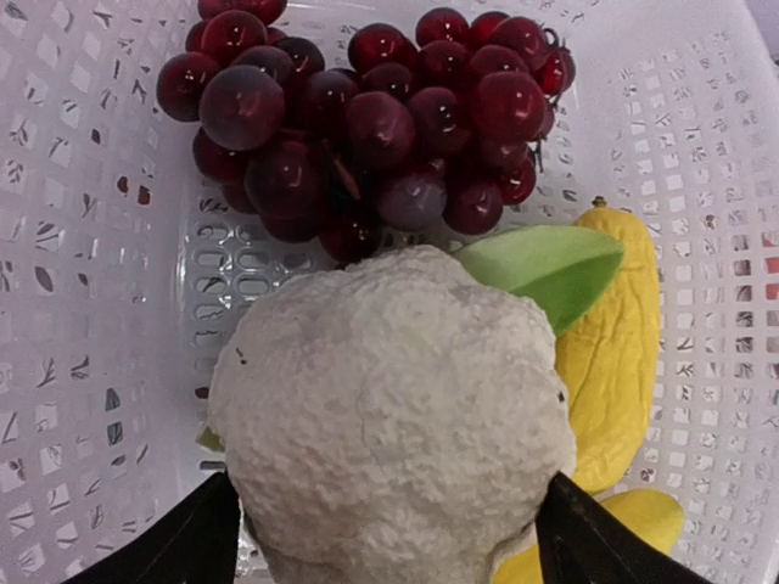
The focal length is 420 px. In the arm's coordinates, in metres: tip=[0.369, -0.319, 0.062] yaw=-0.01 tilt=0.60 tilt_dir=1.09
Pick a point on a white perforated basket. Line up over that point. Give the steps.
White perforated basket: at (130, 273)
Going straight down, the gripper lands at: (387, 496)
Offset right in the image ≈ -0.081 m
Offset up in the image ≈ 0.060 m
Image right, in the arm's axes = (cos(yaw), sin(yaw)) = (cos(-0.01), sin(-0.01)) = (1.000, -0.010)
Image up, in the arm's axes = (-sin(yaw), cos(yaw)) = (0.010, 1.000)
Move = offset right × image right + offset up × image up = -0.081 × (1.000, -0.010) + 0.060 × (0.010, 1.000) = (-0.080, 0.061) m
Target = tip + move = (0.369, -0.319) + (-0.080, 0.061) = (0.289, -0.258) m
Distance to move = √((-0.080)² + 0.061²) = 0.101 m
Lined up already (within 0.02 m)? 0.101 ≥ 0.02, so no
